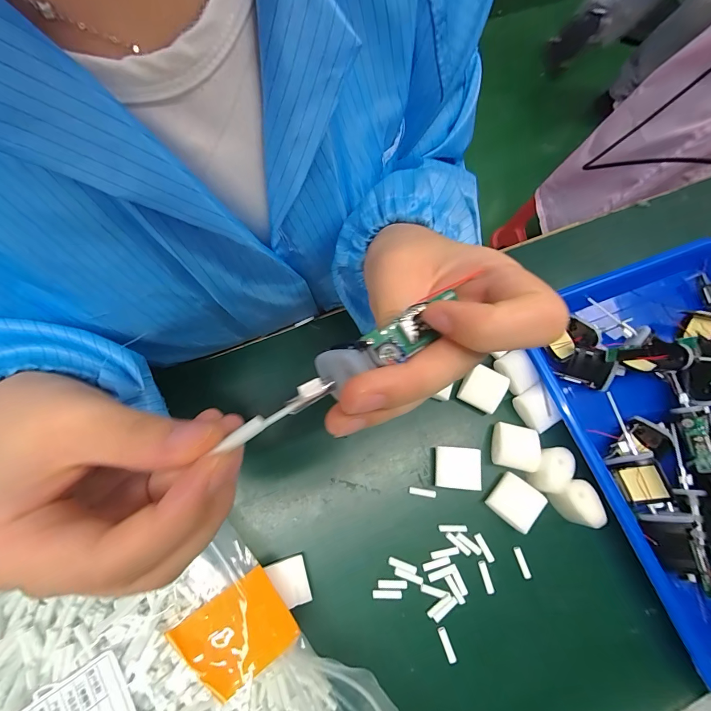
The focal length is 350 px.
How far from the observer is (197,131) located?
0.150 metres

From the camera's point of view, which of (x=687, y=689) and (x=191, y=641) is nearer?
(x=191, y=641)

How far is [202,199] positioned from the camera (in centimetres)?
15.4

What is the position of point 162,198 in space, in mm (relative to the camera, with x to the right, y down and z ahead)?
(-79, -64, 145)

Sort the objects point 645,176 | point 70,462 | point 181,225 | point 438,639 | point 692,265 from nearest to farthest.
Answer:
point 70,462
point 181,225
point 438,639
point 692,265
point 645,176

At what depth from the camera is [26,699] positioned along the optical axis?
7.67 inches

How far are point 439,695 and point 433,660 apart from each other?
22 millimetres

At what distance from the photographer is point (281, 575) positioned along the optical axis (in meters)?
0.267

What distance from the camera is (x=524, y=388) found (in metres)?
0.319

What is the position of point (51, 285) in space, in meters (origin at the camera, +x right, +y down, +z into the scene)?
(-0.152, -0.035, 0.174)

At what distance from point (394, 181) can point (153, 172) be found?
0.115 m

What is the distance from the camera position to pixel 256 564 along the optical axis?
254mm

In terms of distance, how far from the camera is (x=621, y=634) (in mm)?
287

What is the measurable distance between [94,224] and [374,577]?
11.72 inches

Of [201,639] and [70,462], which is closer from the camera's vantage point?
[70,462]

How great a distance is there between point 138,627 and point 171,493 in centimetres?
20.1

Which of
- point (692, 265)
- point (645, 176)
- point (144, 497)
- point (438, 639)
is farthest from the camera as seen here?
point (645, 176)

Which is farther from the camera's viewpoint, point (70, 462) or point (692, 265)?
point (692, 265)

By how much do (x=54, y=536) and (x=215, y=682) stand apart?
20.2 cm

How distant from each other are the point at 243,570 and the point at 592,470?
11.18 inches

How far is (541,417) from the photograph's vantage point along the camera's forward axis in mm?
310

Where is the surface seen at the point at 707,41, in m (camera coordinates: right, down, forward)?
(0.588, -0.524, 0.623)

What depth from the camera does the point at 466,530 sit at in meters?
0.292
